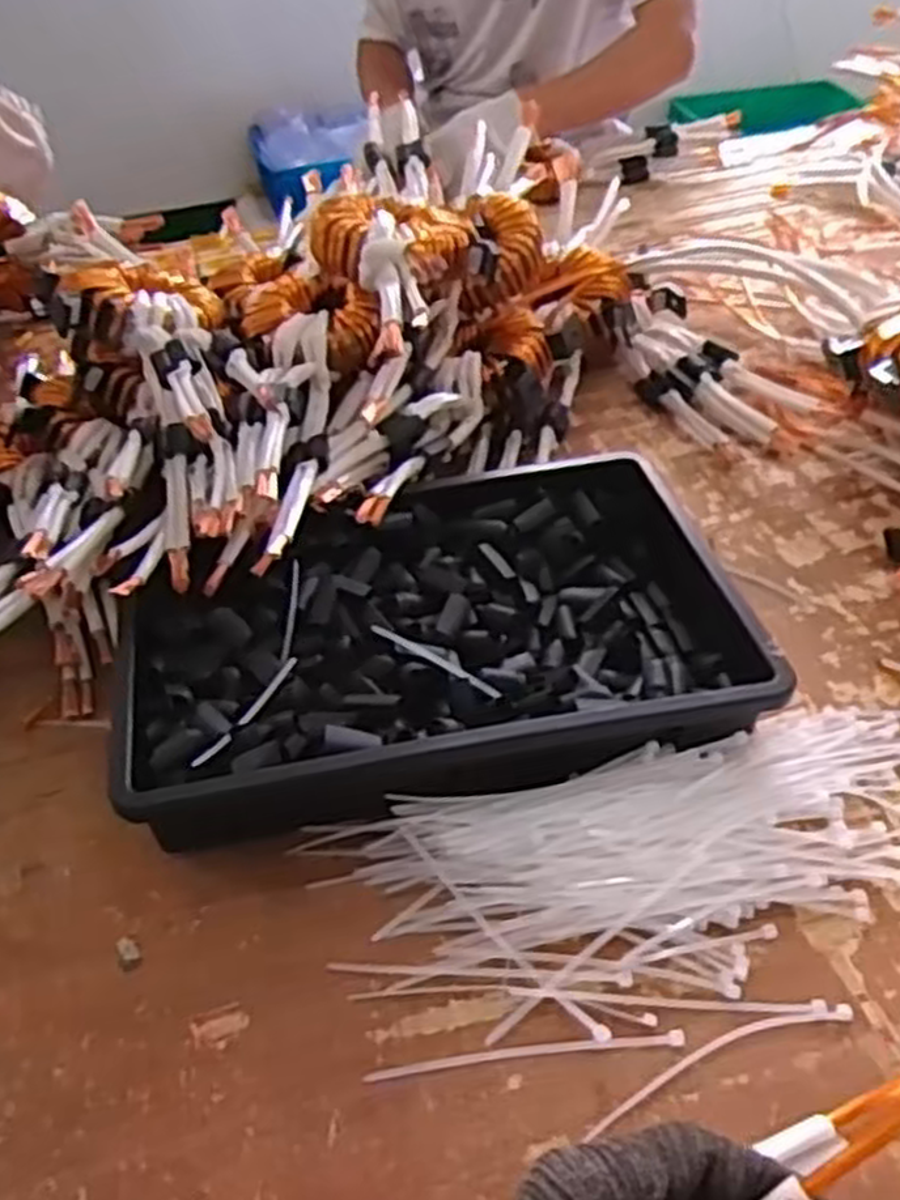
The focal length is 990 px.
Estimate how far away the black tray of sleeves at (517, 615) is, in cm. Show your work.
Opposite edges: (107, 786), (787, 658)
Physical span ~ 43.1 cm
Span in the image = sqrt((787 - 107)**2 + (786 - 658)**2) = 692 px
Distance = focal length * physical span / span in the image = 990 * 43.1 / 692 = 61.7 cm
